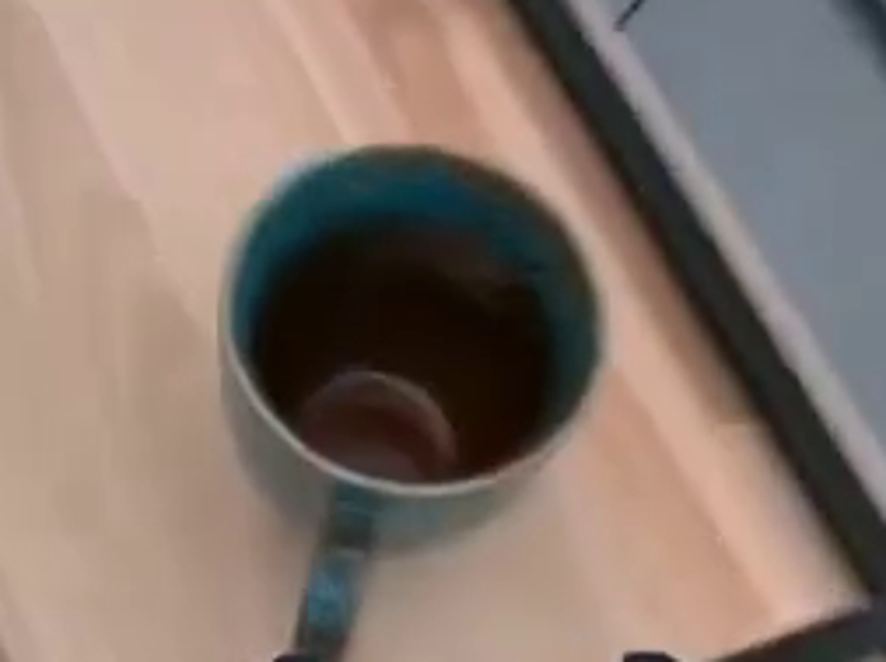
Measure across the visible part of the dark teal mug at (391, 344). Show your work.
Real size: about 10.8 cm
Endpoints: (260, 474), (537, 202)
Size in the image = sqrt((537 - 260)^2 + (474 - 202)^2) = 388 px
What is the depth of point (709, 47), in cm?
160.1
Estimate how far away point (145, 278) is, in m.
0.411
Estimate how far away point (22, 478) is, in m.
0.381
